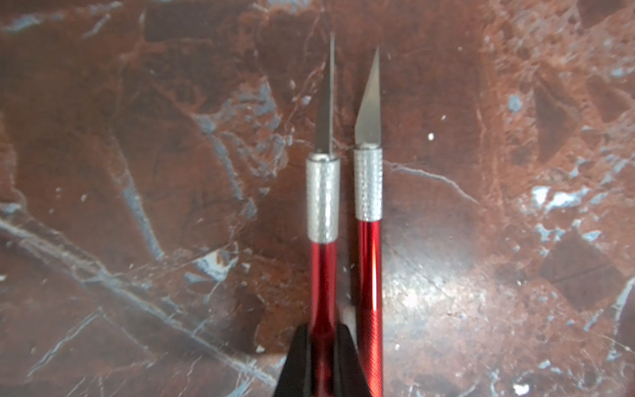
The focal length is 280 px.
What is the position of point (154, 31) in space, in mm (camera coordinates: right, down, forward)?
(-44, -42, 73)

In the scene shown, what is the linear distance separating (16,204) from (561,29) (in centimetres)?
16.8

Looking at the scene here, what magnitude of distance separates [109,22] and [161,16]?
14mm

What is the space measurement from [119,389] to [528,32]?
0.560 ft

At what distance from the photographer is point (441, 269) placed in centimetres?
9.6

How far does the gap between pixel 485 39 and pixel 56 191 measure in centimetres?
13.2

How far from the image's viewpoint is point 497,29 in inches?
3.03

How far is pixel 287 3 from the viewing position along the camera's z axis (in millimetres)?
73

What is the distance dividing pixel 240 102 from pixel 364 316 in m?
0.074

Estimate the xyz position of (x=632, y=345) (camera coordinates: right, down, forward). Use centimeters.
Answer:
(12.1, 5.3, 10.8)

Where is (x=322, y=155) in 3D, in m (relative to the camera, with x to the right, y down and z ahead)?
(0.001, -0.012, 0.083)

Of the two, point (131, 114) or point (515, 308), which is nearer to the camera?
point (131, 114)

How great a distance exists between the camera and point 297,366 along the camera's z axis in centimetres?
7.8

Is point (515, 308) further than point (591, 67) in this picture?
Yes

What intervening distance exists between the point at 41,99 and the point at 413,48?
0.105 m

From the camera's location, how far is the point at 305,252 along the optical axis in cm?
9.2

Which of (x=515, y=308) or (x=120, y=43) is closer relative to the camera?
(x=120, y=43)

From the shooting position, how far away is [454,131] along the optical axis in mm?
84

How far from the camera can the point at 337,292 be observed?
0.315ft

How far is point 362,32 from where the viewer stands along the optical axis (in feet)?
0.248

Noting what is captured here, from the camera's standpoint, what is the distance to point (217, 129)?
81 mm
